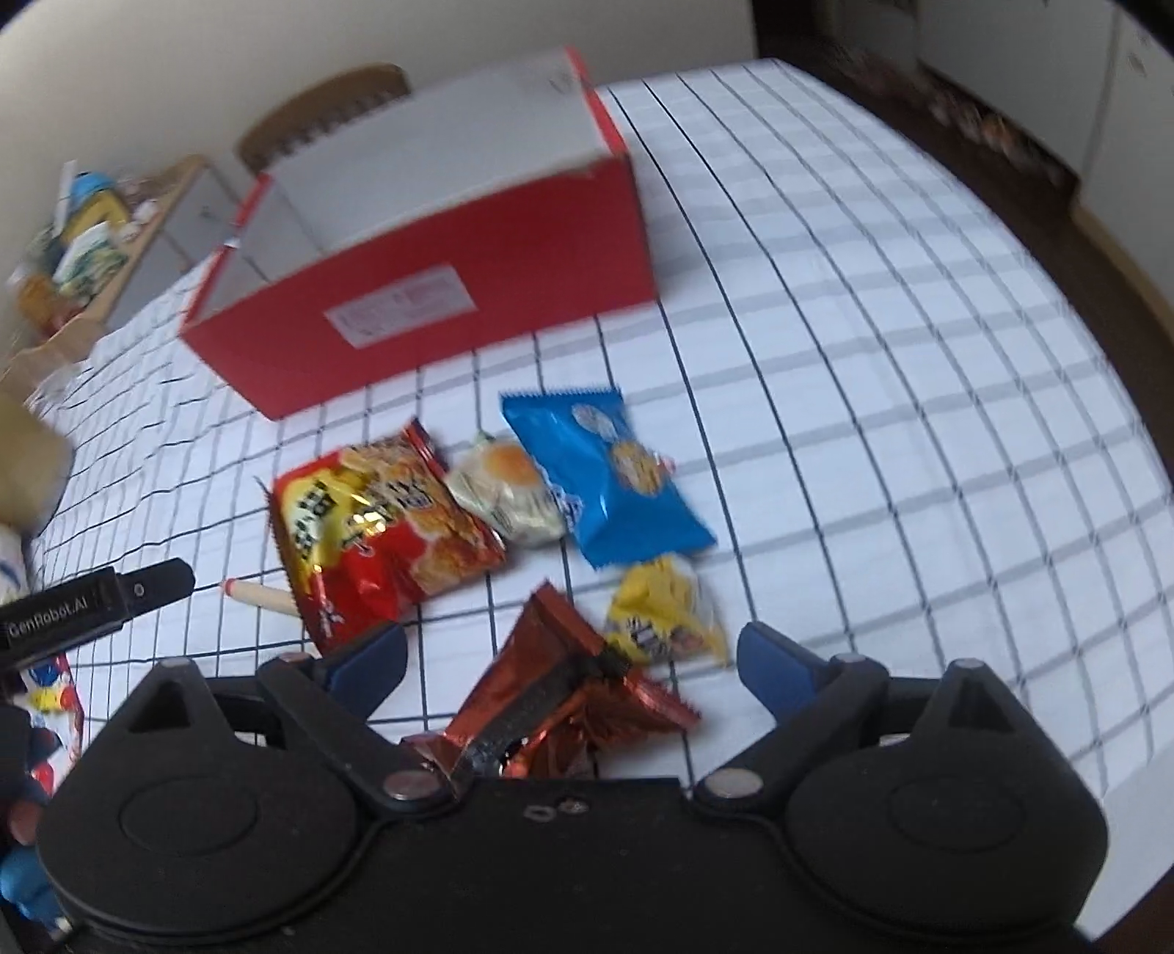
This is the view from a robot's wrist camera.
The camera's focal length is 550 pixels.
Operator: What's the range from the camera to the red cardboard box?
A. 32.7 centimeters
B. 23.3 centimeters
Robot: B. 23.3 centimeters
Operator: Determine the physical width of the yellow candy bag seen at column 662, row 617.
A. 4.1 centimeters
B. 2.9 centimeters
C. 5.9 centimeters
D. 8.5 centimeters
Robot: A. 4.1 centimeters
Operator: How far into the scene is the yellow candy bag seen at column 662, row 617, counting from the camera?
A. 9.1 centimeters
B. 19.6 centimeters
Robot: B. 19.6 centimeters
